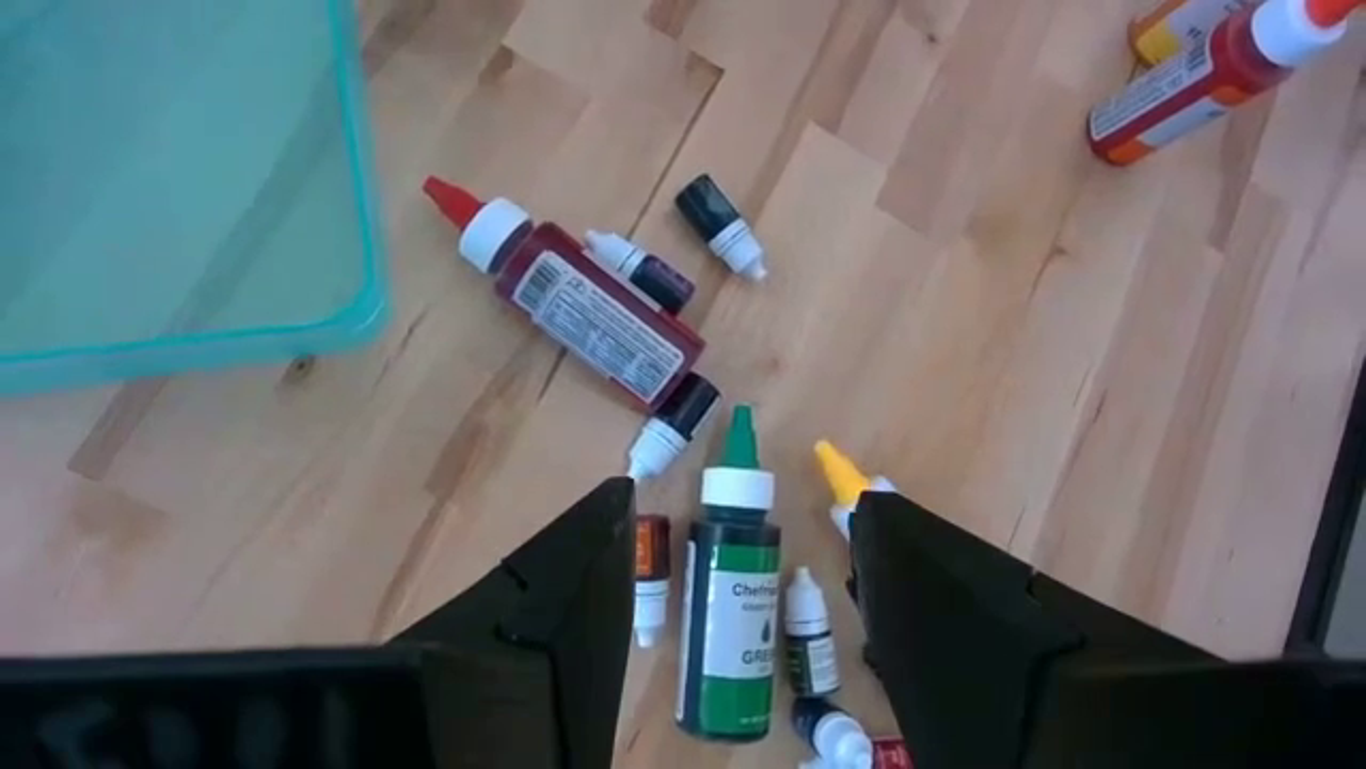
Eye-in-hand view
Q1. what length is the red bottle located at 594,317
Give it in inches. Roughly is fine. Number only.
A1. 5

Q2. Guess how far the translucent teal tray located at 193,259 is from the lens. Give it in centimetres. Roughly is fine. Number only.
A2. 26

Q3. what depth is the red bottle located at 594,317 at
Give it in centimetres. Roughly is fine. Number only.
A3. 25

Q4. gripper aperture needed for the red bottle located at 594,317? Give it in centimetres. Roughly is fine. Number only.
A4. 3

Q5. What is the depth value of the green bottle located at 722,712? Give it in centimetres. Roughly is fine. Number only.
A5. 24

